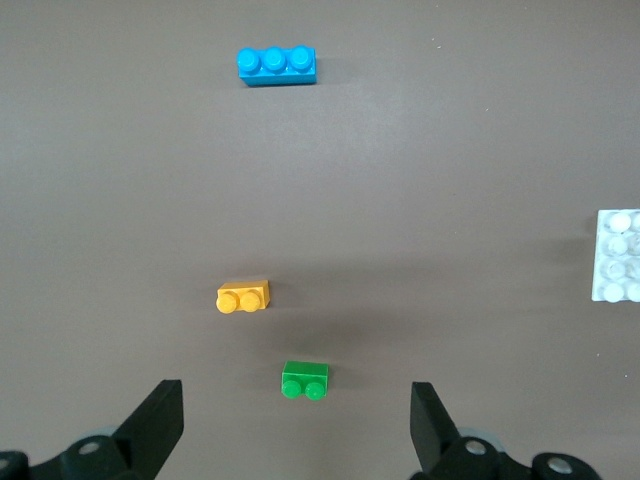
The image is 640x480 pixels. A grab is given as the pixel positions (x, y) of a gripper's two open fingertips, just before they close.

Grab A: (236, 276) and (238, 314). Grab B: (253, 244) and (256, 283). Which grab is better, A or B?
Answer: A

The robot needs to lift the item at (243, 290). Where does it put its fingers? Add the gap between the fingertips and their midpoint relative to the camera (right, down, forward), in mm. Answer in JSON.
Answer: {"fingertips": [[240, 272], [249, 316]], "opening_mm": 64, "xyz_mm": [-108, 70, 538]}

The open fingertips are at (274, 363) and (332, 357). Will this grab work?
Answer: No

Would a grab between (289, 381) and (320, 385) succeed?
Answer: No

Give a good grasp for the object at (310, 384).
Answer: [[277, 380], [335, 374]]

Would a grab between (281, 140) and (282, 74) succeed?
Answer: No

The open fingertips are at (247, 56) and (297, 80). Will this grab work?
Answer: No

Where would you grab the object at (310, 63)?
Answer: [[278, 44], [279, 90]]

